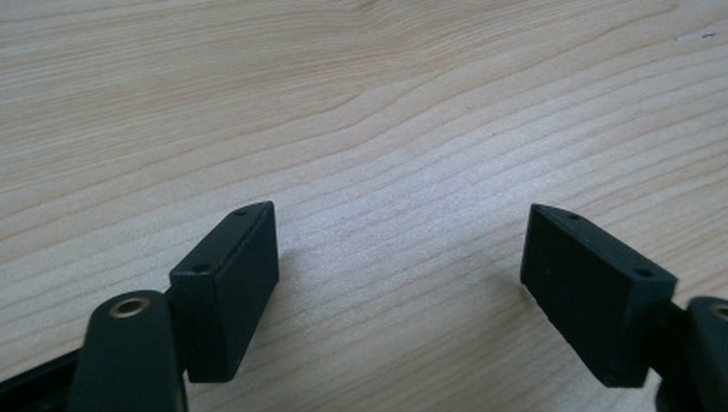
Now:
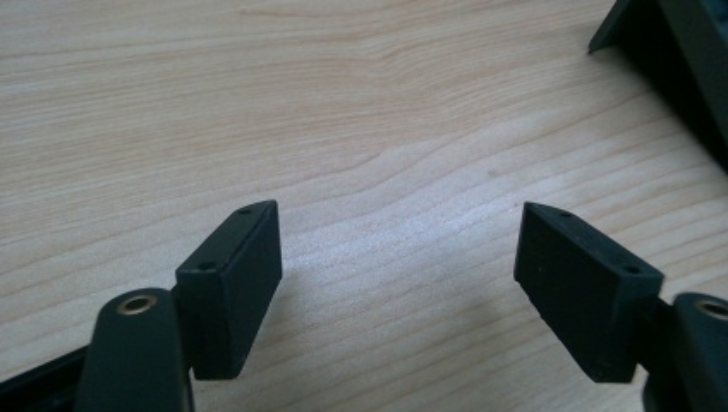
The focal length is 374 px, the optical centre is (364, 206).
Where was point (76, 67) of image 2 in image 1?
[55, 31]
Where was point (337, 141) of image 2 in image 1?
[317, 85]
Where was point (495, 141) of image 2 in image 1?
[473, 78]
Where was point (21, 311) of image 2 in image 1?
[15, 253]
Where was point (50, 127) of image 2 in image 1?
[33, 87]
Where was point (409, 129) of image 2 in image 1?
[387, 71]
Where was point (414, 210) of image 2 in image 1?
[395, 144]
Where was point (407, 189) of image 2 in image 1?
[388, 125]
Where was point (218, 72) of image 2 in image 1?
[197, 29]
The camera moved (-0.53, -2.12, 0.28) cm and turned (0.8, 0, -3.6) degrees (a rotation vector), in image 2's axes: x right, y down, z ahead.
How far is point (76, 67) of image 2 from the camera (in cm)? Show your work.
Same point in image 1: (55, 31)
Lens distortion: small
With the camera's turn undone = (55, 31) rotated by (-0.8, 0, 3.6) degrees = (68, 18)
Parallax in y = 18 - 67 = -49 px
Pixels from centre = 18 - 206 = -188 px
Depth = (focal length × move down - pixels from centre × move ahead) / parallax = (374 × (-2.12) - (-188) × 0.28) / (-49) = (-792.88 - (-52.64)) / (-49) = -740.24 / (-49) = 15.1 cm
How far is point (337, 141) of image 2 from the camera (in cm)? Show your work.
Same point in image 1: (317, 85)
Lens distortion: small
With the camera's turn undone = (317, 85) rotated by (-0.8, 0, 3.6) degrees = (325, 88)
Parallax in y = 88 - 141 = -53 px
Pixels from centre = 88 - 206 = -118 px
Depth = (focal length × move down - pixels from centre × move ahead) / parallax = (374 × (-2.12) - (-118) × 0.28) / (-53) = (-792.88 - (-33.04)) / (-53) = -759.84 / (-53) = 14.3 cm
